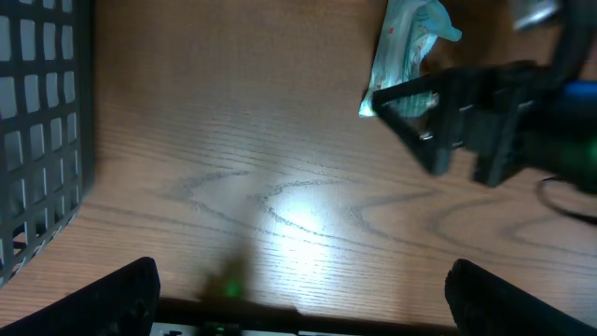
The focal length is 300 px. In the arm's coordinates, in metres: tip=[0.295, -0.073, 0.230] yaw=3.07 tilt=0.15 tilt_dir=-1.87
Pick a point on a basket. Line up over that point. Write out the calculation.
Basket: at (37, 140)
Spot straight below the gripper: (293, 131)
Gap right in the image ≈ -0.195 m
Gap up in the image ≈ 0.010 m (measured parallel to the ground, though from here the point appears below the landing spot)
Image right, in the arm's axes = (cos(yaw), sin(yaw)) = (cos(3.07), sin(3.07)) = (-0.997, 0.072)
Image up, in the arm's axes = (-sin(yaw), cos(yaw)) = (-0.072, -0.997)
Move = gap right × image right + gap up × image up = -0.195 × (-0.997, 0.072) + 0.010 × (-0.072, -0.997) = (0.194, -0.024) m
New position = tip + move = (0.295, -0.073) + (0.194, -0.024) = (0.489, -0.097) m
Length of the move = √(0.194² + (-0.024)²) = 0.195 m
Lined up already (within 0.02 m)? 0.195 ≥ 0.02, so no
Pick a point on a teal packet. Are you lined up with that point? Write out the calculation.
Teal packet: at (406, 56)
Spot straight below the gripper: (293, 131)
Gap right in the image ≈ 0.096 m
Gap up in the image ≈ 0.075 m
Image right, in the arm's axes = (cos(yaw), sin(yaw)) = (cos(3.07), sin(3.07)) = (-0.997, 0.072)
Image up, in the arm's axes = (-sin(yaw), cos(yaw)) = (-0.072, -0.997)
Move = gap right × image right + gap up × image up = 0.096 × (-0.997, 0.072) + 0.075 × (-0.072, -0.997) = (-0.101, -0.068) m
New position = tip + move = (0.295, -0.073) + (-0.101, -0.068) = (0.194, -0.141) m
Length of the move = √((-0.101)² + (-0.068)²) = 0.122 m
Lined up (within 0.02 m)? 0.122 ≥ 0.02, so no
